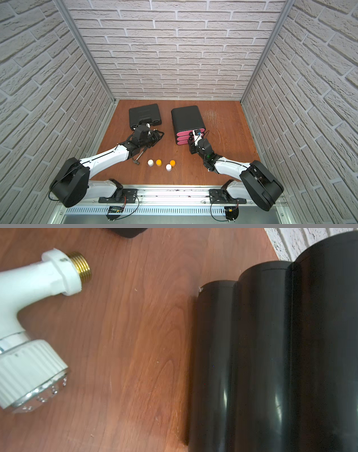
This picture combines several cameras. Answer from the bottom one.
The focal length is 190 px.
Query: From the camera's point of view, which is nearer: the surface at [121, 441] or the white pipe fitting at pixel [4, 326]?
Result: white pipe fitting at pixel [4, 326]
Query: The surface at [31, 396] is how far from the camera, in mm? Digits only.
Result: 108
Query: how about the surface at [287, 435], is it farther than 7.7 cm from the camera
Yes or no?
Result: Yes
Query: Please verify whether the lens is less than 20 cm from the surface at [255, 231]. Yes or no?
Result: No
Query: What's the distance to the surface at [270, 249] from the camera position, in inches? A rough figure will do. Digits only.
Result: 18
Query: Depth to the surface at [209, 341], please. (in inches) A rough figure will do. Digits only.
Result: 8
